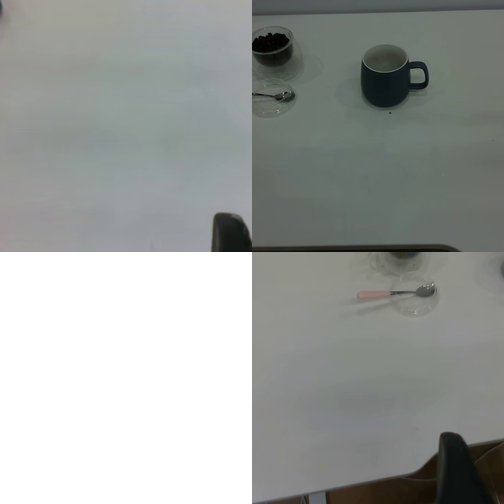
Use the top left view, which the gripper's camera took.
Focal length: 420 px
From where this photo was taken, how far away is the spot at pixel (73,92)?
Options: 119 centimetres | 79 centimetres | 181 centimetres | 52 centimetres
52 centimetres
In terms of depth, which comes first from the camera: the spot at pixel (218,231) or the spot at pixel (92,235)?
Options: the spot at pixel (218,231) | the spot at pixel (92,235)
the spot at pixel (218,231)
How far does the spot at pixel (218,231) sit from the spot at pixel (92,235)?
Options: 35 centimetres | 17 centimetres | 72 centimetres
35 centimetres
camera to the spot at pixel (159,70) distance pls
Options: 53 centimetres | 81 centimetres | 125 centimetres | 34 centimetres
53 centimetres
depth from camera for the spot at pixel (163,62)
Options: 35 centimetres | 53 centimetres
53 centimetres
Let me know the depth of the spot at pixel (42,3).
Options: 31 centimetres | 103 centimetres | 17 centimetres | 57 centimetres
57 centimetres
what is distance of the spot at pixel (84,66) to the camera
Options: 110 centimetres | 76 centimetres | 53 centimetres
53 centimetres
